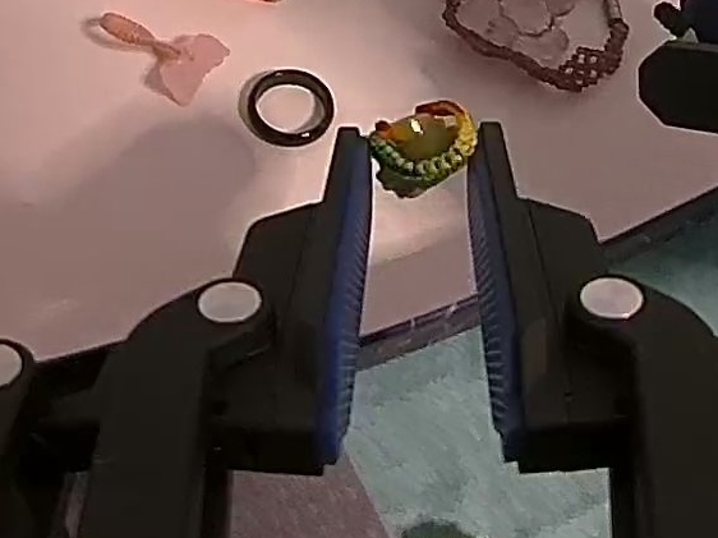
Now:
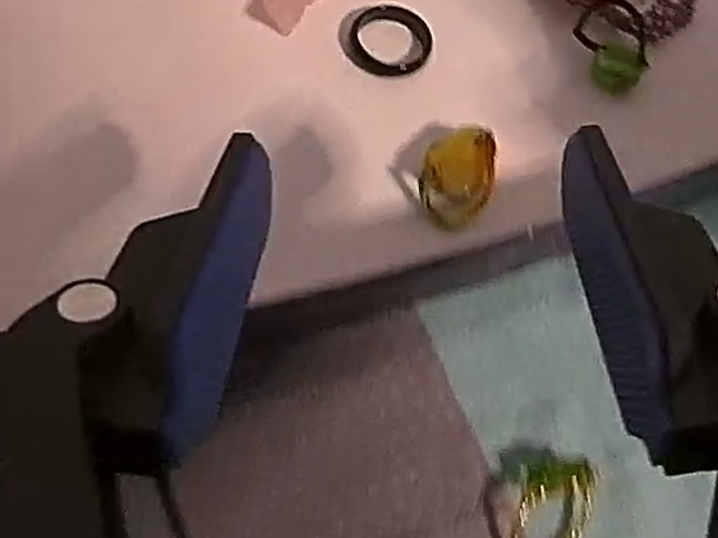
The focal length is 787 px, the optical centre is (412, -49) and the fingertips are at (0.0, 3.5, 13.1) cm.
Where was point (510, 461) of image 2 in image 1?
out of view
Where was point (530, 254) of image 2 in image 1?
[435, 334]
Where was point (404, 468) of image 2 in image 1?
out of view
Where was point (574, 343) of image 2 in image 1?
[478, 415]
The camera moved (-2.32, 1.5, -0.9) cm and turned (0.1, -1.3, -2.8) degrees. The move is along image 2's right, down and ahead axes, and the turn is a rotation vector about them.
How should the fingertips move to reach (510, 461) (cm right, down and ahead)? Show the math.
In image 1: out of view, so can't triangulate
Depth by eye ≈ 13.7 cm
Right of the camera ≈ 2.0 cm
Down from the camera ≈ 10.6 cm
Offset = (right, down, depth) - fingertips = (2.0, 10.6, 13.7) - (0.0, 3.5, 13.1) = (2.0, 7.1, 0.6) cm
Between the fingers? no
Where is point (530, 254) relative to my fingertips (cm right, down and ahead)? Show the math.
In image 1: (435, 334)
Lens distortion: too large to triangulate
Depth by eye ≈ 16.0 cm
Right of the camera ≈ 2.6 cm
Down from the camera ≈ 6.6 cm
Offset = (right, down, depth) - fingertips = (2.6, 6.6, 16.0) - (0.0, 3.5, 13.1) = (2.6, 3.1, 2.9) cm
Between the fingers? no
